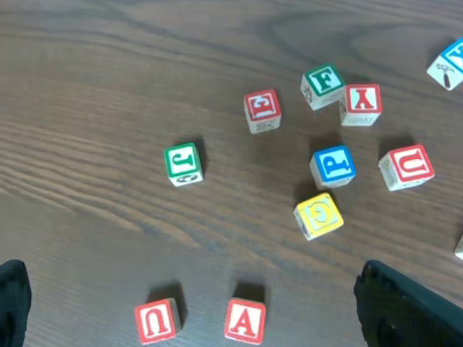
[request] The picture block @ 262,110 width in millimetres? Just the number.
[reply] 32
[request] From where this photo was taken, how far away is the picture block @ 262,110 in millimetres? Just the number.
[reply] 360
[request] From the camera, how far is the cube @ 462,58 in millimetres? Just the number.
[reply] 347
